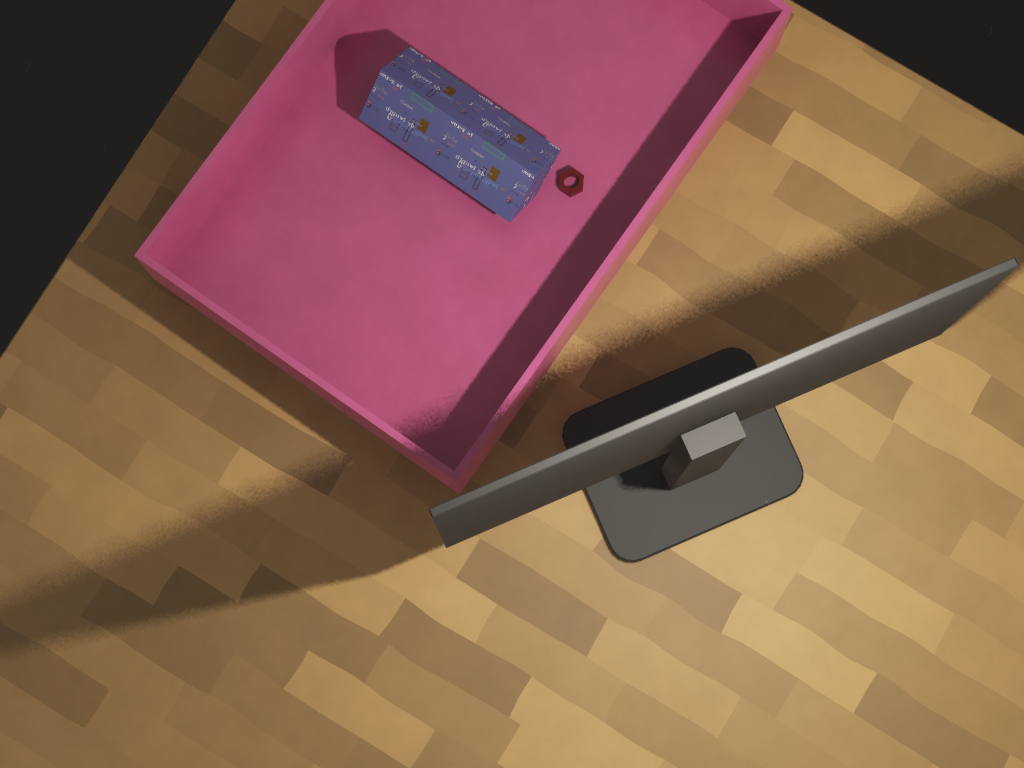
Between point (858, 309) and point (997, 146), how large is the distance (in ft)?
0.775

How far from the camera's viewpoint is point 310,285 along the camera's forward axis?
2221mm

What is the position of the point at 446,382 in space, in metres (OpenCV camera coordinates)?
(-0.069, -0.002, 2.204)

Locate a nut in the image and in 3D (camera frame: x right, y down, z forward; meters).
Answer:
[571,174], at (0.064, -0.224, 2.229)

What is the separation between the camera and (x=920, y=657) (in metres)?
2.161

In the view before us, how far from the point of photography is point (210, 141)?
2248 millimetres

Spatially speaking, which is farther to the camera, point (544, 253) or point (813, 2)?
point (813, 2)

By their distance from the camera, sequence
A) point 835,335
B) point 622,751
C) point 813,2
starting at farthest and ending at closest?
point 813,2 > point 622,751 > point 835,335

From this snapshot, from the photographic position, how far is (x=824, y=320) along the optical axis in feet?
7.270

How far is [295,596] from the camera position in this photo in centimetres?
217.3

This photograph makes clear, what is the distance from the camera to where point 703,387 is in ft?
7.202

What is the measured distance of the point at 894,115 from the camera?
2250mm

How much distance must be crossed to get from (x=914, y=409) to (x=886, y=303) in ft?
0.385

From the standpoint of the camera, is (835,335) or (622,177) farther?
(622,177)

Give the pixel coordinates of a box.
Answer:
[458,133]

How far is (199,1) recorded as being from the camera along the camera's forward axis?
3038 millimetres

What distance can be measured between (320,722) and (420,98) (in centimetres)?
65.4

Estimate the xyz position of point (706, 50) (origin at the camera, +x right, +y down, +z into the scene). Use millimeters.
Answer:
(211, -362, 2259)

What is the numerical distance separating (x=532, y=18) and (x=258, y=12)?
299 millimetres
